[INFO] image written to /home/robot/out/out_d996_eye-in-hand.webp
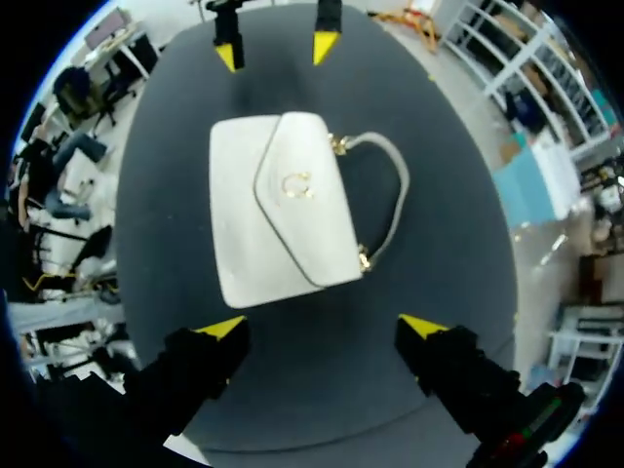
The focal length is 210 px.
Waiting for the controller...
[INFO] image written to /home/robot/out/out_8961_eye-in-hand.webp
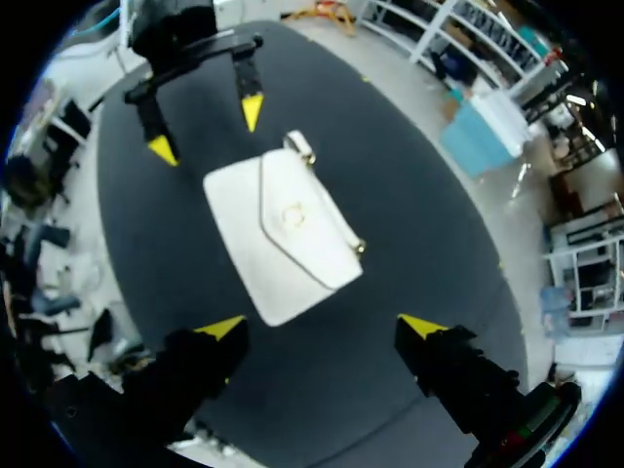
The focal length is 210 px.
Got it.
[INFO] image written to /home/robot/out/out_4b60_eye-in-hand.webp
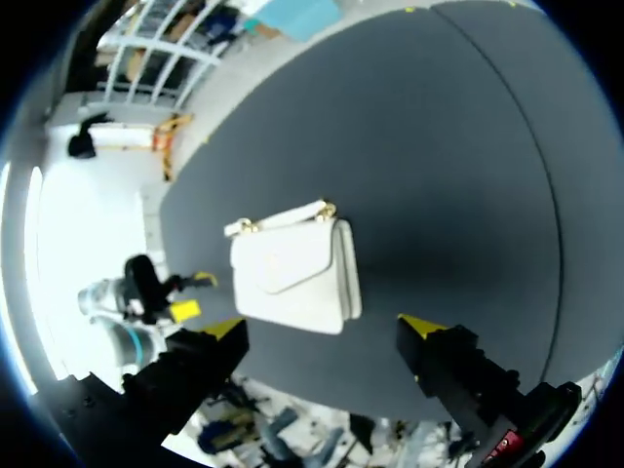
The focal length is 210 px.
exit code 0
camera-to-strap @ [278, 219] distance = 13in.
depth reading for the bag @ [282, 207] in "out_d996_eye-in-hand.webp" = 7in.
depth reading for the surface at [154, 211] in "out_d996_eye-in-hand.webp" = 9in.
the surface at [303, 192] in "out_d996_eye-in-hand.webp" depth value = 7in.
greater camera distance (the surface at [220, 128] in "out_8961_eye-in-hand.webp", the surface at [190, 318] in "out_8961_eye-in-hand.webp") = The surface at [220, 128] in "out_8961_eye-in-hand.webp".
